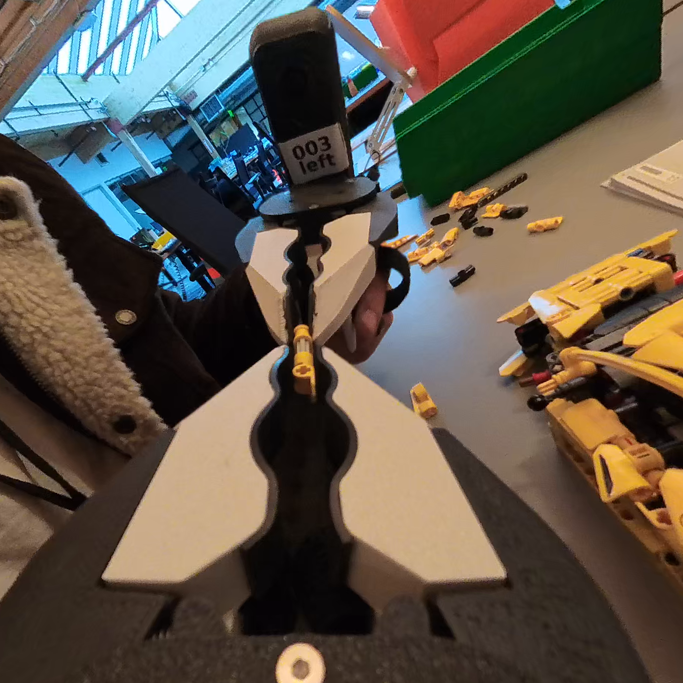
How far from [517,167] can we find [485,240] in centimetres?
16.9

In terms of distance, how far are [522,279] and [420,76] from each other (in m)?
0.86

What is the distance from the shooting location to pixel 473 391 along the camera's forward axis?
0.27 meters

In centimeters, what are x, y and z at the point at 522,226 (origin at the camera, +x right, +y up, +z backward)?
(16.8, 10.2, -41.7)

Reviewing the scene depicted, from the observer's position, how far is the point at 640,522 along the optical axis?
0.15 m

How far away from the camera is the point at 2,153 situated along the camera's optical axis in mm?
295

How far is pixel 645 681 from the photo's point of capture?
0.164ft

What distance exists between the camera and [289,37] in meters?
0.22

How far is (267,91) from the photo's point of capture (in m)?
0.24

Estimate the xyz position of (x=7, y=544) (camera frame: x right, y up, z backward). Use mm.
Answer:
(-186, -113, -195)

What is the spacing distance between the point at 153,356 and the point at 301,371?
214mm

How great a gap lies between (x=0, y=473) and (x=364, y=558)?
249mm

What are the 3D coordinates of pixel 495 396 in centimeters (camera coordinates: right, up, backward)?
(9.4, -3.8, -25.7)

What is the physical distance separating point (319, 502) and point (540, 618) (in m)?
0.19

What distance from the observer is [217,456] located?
0.08m

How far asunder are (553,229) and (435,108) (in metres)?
0.42

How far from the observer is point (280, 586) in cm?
19.3

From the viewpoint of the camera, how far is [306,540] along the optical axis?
0.700 feet
